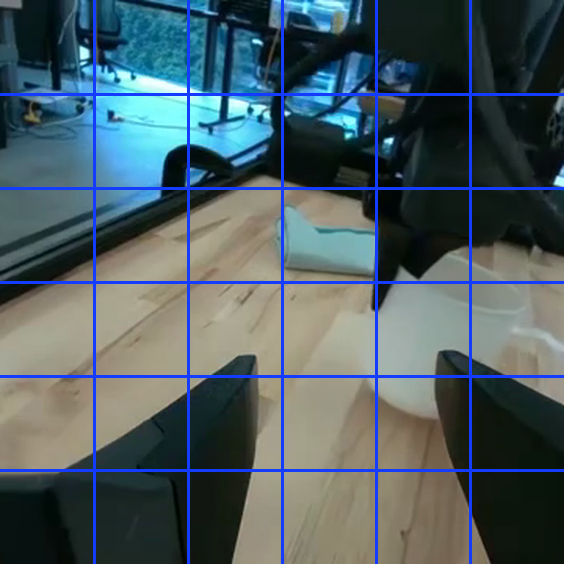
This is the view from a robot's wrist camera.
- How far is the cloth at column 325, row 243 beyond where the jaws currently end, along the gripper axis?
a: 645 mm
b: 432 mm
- b
